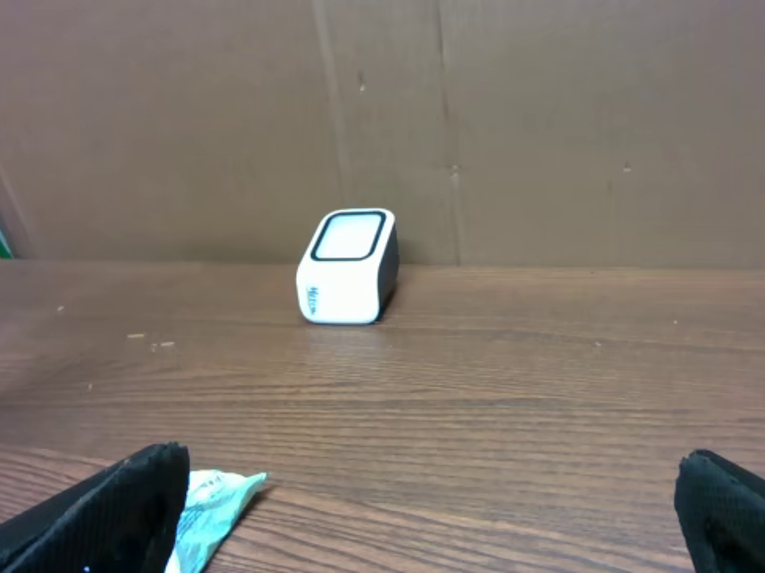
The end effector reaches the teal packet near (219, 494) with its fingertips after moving fourteen centimetres left, nineteen centimetres down and seventeen centimetres forward.
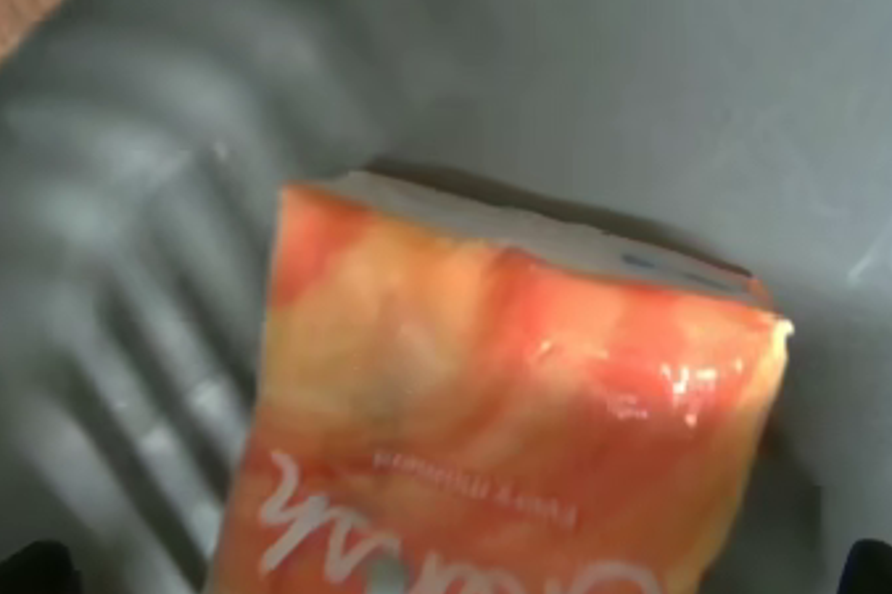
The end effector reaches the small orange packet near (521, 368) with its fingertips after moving one centimetre right, three centimetres up and zero centimetres back.
